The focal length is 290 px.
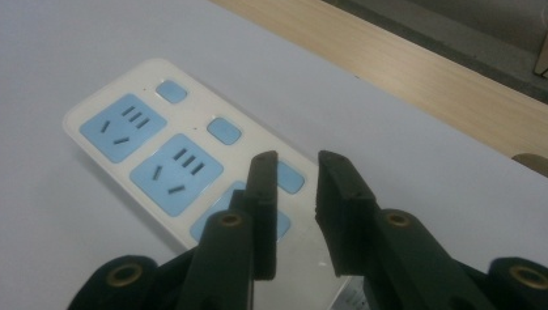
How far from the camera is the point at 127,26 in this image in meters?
0.235

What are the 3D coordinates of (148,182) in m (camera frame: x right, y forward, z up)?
(-0.061, 0.137, -0.013)

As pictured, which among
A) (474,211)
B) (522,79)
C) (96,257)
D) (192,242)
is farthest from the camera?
(522,79)

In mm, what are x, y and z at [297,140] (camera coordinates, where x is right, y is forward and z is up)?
(16, 189, 10)

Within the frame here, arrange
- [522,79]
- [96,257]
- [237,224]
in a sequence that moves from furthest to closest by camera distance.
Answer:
[522,79], [96,257], [237,224]

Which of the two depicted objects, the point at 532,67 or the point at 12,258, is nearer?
the point at 12,258

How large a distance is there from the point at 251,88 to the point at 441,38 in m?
1.482

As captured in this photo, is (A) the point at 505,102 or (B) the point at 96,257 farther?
(A) the point at 505,102

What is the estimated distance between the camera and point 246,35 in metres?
0.238

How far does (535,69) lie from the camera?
1.252 meters

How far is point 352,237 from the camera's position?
0.076 m

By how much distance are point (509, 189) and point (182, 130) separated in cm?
20.4

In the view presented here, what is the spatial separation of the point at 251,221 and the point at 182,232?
0.225 feet

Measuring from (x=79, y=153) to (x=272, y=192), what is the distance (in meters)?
0.155

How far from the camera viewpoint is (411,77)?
25.5cm

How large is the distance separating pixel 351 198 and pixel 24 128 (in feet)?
0.699

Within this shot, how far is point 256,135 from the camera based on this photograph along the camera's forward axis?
154 millimetres

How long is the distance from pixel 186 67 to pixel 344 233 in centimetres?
18.7

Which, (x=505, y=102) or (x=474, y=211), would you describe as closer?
(x=474, y=211)

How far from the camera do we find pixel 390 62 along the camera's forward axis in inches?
10.37

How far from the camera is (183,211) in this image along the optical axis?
131 mm

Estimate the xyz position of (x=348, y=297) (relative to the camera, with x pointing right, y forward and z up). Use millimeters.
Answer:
(32, 121, -61)

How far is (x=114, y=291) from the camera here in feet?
0.174
